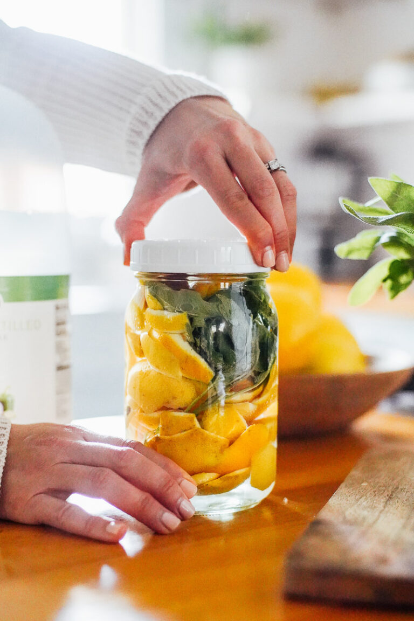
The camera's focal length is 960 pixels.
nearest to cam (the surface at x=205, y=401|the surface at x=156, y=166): the surface at x=205, y=401
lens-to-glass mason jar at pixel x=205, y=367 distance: 60.0cm
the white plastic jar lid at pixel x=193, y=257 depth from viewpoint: 60.2cm
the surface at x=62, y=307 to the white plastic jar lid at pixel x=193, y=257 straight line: 19.3cm
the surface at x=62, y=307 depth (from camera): 75.9cm
